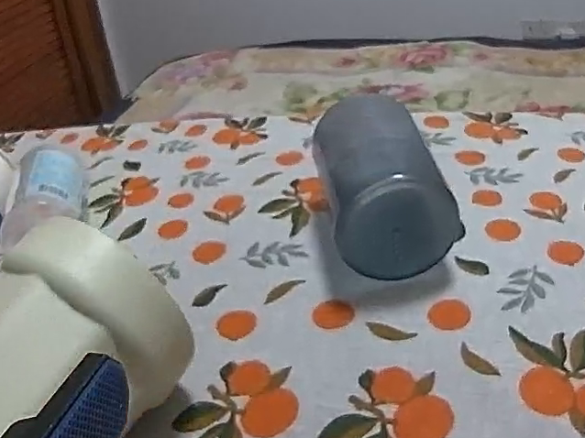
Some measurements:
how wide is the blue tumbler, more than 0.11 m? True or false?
false

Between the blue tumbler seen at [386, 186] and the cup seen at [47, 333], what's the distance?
~0.162 m

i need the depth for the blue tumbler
~0.266 m

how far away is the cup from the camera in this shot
~0.170 m

